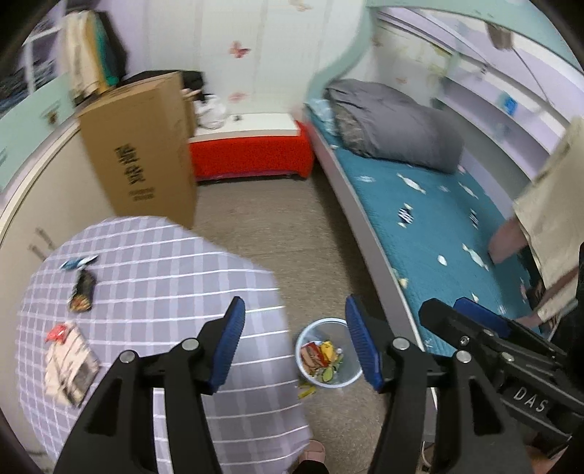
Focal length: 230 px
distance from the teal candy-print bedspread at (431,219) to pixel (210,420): 105.0cm.
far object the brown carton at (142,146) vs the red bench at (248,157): The red bench.
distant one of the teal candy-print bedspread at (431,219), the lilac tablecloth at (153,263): The teal candy-print bedspread.
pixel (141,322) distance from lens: 24.6cm.
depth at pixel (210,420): 18.9cm.
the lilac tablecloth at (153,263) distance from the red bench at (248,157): 115.9cm.
